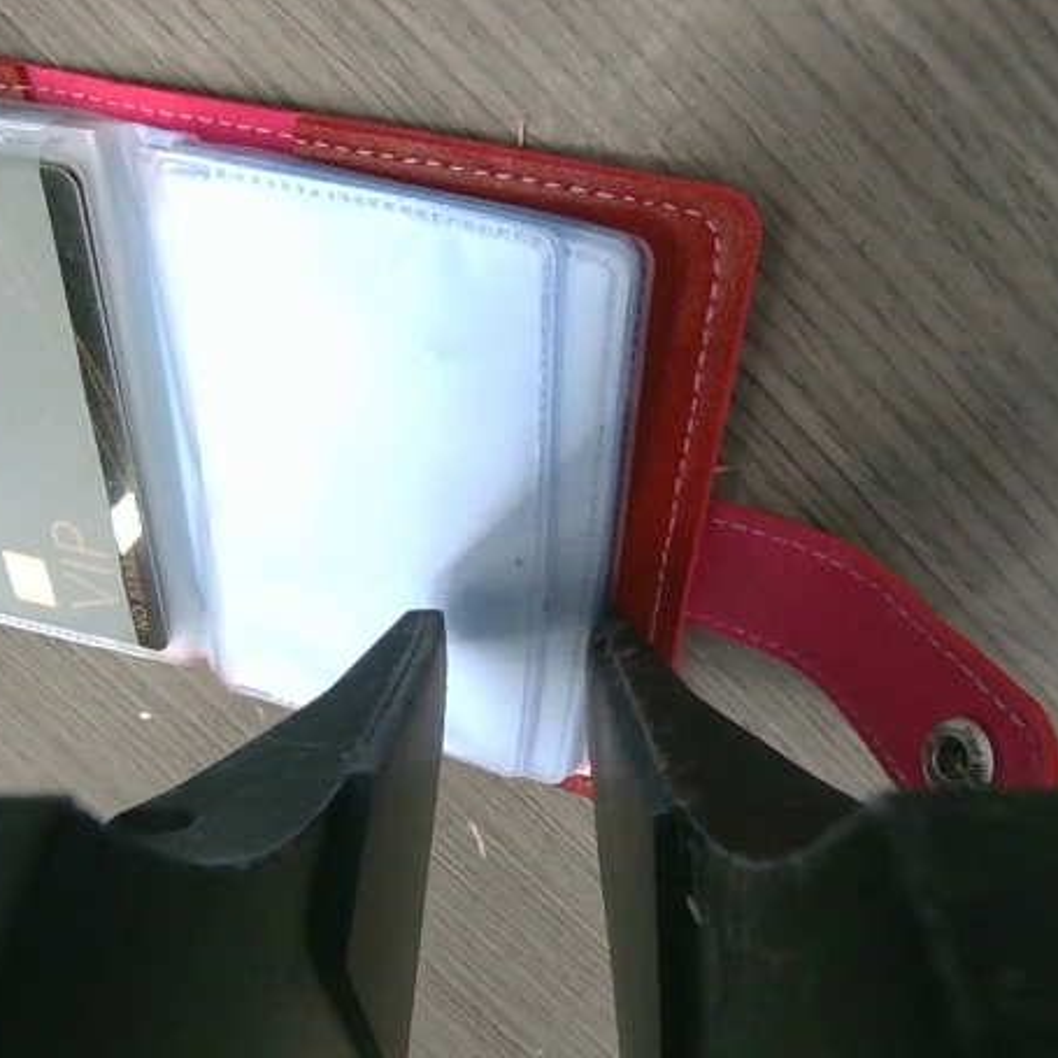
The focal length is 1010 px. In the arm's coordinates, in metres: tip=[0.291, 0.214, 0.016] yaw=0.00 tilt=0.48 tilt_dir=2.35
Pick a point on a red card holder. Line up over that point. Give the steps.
Red card holder: pixel (728, 570)
Going straight down, the gripper lands at: (509, 634)
Error right in the picture ≈ 0.031 m
Error up in the picture ≈ 0.018 m
Picture right, in the arm's axes = (cos(yaw), sin(yaw)) = (cos(0.00), sin(0.00)) = (1.000, 0.000)
Picture up, in the arm's axes = (-sin(yaw), cos(yaw)) = (0.000, 1.000)
Move = error right × picture right + error up × picture up = 0.031 × (1.000, 0.000) + 0.018 × (0.000, 1.000) = (0.031, 0.018) m
New position = tip + move = (0.291, 0.214) + (0.031, 0.018) = (0.322, 0.232) m
Length of the move = √(0.031² + 0.018²) = 0.036 m
Already lined up (within 0.02 m)? 0.036 ≥ 0.02, so no
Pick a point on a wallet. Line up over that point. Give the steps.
Wallet: pixel (545, 233)
Going straight down, the gripper lands at: (509, 634)
Error right in the picture ≈ 0.007 m
Error up in the picture ≈ 0.062 m
Picture right, in the arm's axes = (cos(yaw), sin(yaw)) = (cos(0.00), sin(0.00)) = (1.000, 0.000)
Picture up, in the arm's axes = (-sin(yaw), cos(yaw)) = (0.000, 1.000)
Move = error right × picture right + error up × picture up = 0.007 × (1.000, 0.000) + 0.062 × (0.000, 1.000) = (0.007, 0.062) m
New position = tip + move = (0.291, 0.214) + (0.007, 0.062) = (0.298, 0.276) m
Length of the move = √(0.007² + 0.062²) = 0.062 m
Already lined up (within 0.02 m)? 0.062 ≥ 0.02, so no
